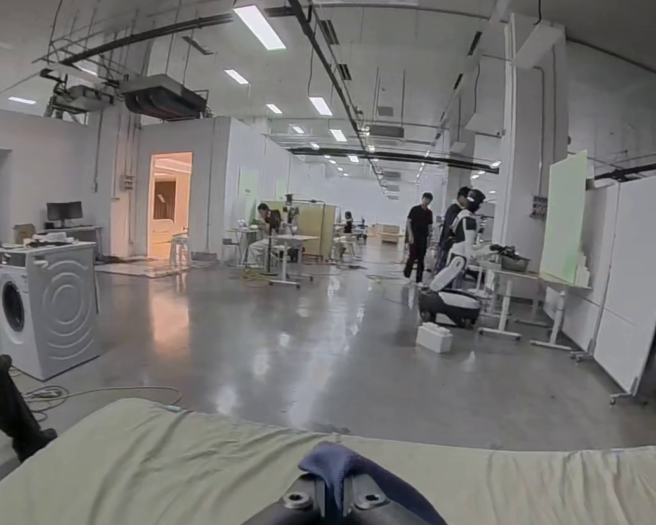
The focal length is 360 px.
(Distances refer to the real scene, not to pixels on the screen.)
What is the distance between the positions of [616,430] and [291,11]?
514.2 cm

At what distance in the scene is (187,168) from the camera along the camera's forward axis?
22.726 feet

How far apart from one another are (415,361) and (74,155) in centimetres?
727.2

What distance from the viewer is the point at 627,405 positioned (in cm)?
196.0

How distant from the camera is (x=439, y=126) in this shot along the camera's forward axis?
7.377m

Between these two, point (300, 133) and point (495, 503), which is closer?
point (495, 503)

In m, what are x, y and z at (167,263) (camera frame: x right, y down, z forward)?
(-2.957, -0.044, 6.273)

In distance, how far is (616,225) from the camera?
8.799 feet

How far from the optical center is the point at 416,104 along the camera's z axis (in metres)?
7.460

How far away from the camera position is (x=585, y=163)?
3.063 m

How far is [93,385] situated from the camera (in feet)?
6.140

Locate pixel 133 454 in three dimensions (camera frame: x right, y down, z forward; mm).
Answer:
(-471, 440, 695)

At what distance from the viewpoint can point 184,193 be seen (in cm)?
697.2

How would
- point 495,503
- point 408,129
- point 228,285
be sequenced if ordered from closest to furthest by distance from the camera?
1. point 495,503
2. point 228,285
3. point 408,129

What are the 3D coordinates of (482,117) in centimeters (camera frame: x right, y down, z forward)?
(298.1, -294.9, 642.2)

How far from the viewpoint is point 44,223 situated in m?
5.400

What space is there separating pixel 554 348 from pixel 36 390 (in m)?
4.453

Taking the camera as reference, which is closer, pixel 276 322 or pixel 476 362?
pixel 476 362

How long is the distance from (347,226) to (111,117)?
17.379 ft

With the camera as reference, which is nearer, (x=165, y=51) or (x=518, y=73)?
(x=518, y=73)

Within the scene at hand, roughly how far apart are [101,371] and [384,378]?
6.505 feet

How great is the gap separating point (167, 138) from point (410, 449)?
7539mm

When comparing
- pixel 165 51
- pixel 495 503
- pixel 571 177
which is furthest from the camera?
pixel 165 51
